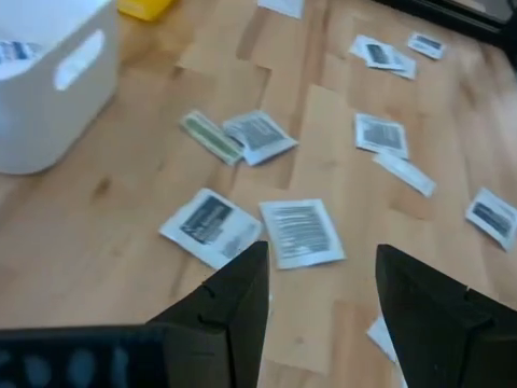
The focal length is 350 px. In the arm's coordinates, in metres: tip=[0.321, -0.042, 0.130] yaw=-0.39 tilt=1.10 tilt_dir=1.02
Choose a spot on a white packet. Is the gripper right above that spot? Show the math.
White packet: pixel (213, 230)
Going straight down, the gripper lands at: (248, 368)
Error right in the picture: about -0.033 m
Error up in the picture: about 0.085 m
Picture right, in the arm's axes = (cos(yaw), sin(yaw)) = (cos(-0.39), sin(-0.39)) = (0.925, -0.380)
Picture up, in the arm's axes = (-sin(yaw), cos(yaw)) = (0.380, 0.925)
Move = error right * picture right + error up * picture up = -0.033 * (0.925, -0.380) + 0.085 * (0.380, 0.925) = (0.002, 0.091) m
Target = tip + move = (0.321, -0.042) + (0.002, 0.091) = (0.323, 0.049) m
Length of the move = sqrt(0.002^2 + 0.091^2) = 0.091 m
Lined up (within 0.02 m)? 0.091 >= 0.02, so no
